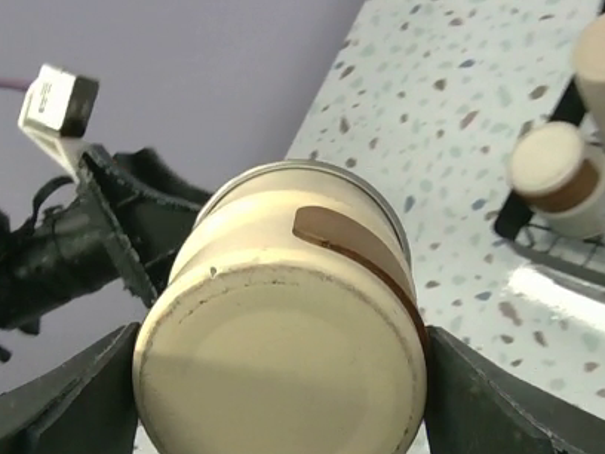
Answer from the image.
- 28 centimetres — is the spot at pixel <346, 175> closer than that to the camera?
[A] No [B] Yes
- B
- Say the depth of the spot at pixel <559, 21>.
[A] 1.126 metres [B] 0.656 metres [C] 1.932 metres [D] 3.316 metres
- B
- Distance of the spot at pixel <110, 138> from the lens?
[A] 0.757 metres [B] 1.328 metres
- A
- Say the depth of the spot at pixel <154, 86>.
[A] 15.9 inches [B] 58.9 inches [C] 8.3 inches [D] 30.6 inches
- D
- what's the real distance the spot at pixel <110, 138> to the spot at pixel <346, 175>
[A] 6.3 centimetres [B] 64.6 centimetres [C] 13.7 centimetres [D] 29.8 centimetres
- B
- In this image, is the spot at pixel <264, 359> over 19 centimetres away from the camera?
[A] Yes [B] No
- B
